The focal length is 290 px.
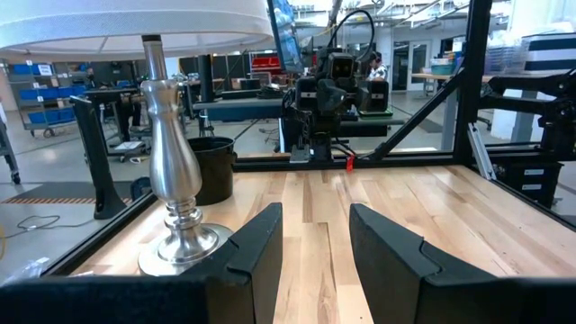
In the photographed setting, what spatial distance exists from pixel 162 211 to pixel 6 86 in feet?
17.984

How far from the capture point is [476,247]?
0.397 m

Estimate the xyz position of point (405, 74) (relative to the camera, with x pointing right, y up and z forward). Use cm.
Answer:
(184.7, 145.6, 466.5)

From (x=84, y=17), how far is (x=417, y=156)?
31.07 inches

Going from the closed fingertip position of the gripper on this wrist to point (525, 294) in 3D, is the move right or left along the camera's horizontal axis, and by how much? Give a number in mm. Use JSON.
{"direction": "right", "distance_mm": 19}

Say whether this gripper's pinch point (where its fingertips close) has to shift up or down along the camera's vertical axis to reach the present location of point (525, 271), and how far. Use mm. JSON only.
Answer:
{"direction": "down", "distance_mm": 110}

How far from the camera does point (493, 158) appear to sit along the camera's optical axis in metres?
0.748

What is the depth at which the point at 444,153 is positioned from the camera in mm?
800

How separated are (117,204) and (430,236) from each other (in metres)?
2.572

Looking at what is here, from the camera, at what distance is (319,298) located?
325 mm

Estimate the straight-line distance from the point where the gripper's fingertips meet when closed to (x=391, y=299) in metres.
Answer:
0.042

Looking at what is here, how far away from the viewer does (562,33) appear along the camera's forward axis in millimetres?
2148

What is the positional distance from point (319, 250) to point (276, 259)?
33.9 cm

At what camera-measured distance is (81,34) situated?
7.66 inches

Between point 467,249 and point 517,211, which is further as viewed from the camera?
point 517,211

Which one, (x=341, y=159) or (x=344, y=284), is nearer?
(x=344, y=284)

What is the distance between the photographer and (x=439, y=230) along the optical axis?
44.9 cm

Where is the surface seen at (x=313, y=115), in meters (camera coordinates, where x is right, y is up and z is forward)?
(0.056, 0.119, 0.707)

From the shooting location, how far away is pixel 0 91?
4.212m

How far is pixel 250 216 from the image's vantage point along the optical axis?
0.536 meters

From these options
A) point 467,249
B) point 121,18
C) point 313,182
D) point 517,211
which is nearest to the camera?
point 121,18

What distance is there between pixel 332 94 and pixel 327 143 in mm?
233

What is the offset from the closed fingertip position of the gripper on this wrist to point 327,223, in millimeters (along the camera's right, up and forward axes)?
(50, -78, 374)

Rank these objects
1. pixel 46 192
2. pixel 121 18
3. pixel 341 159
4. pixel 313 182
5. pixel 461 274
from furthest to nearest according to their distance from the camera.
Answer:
pixel 46 192 → pixel 341 159 → pixel 313 182 → pixel 121 18 → pixel 461 274

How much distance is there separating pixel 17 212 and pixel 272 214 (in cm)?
333.7

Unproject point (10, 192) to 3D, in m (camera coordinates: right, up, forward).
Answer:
(-2.831, -0.276, 2.913)

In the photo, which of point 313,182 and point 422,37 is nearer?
point 313,182
